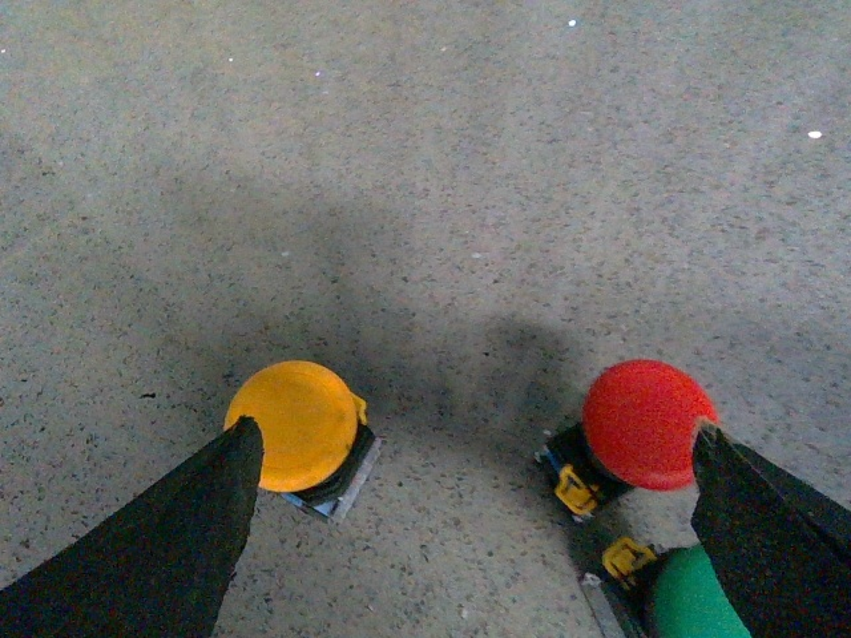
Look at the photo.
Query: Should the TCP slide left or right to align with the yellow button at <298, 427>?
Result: Left
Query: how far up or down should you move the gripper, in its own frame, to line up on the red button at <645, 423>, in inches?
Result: Down by 1.1 inches
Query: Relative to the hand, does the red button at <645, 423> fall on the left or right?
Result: Right
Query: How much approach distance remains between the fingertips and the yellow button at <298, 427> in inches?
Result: 1.5 inches
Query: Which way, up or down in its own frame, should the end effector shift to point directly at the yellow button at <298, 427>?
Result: Down
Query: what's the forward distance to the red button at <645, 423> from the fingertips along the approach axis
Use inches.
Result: 1.4 inches
